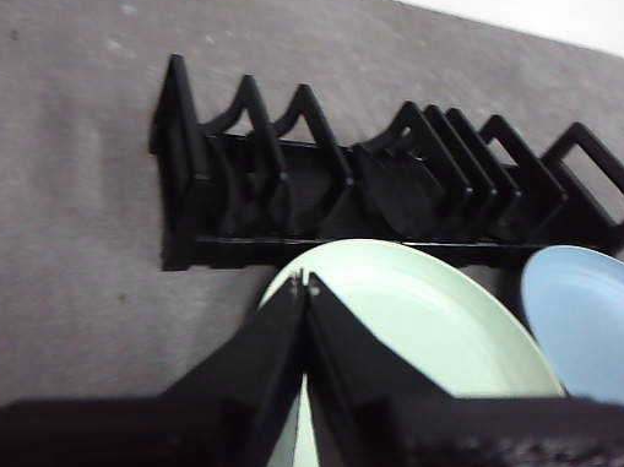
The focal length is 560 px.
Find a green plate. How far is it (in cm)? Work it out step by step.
Pixel: (421, 305)
Edges: (297, 256), (558, 380)
Size in the image = √((558 − 297)² + (380 − 256)²) = 289 px
Physical size ≈ 18.2 cm
Depth = focal length × physical size / size in the image = 560 × 18.2 / 289 = 35.3 cm
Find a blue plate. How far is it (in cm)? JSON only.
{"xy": [608, 327], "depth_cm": 44.5}
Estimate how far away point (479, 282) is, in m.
0.435
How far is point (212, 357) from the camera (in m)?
0.090
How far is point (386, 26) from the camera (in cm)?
74.3
